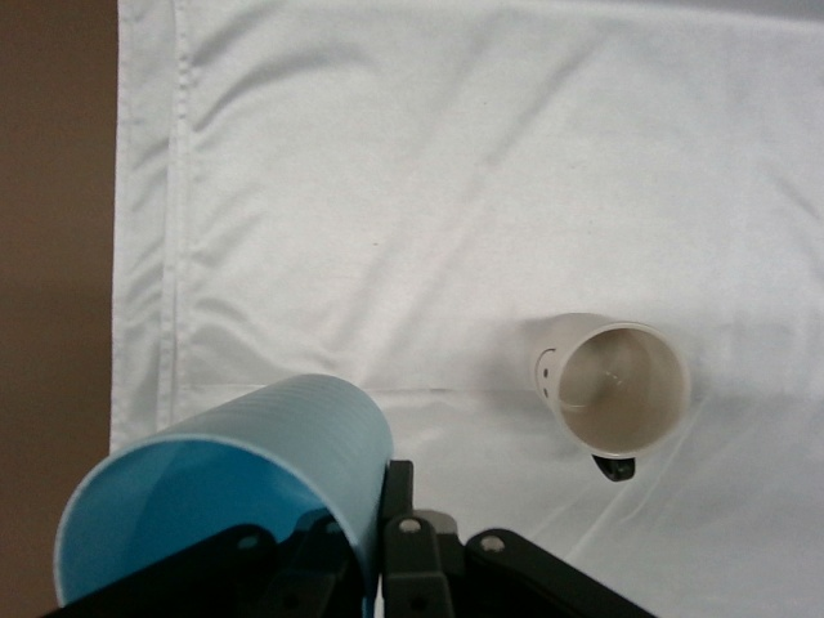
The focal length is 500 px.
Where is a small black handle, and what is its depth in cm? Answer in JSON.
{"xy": [619, 470], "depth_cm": 37.5}
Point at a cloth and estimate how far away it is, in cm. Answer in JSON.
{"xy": [370, 189], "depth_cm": 40.1}
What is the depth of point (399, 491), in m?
0.140
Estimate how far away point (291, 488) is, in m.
0.190
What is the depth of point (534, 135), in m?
0.397
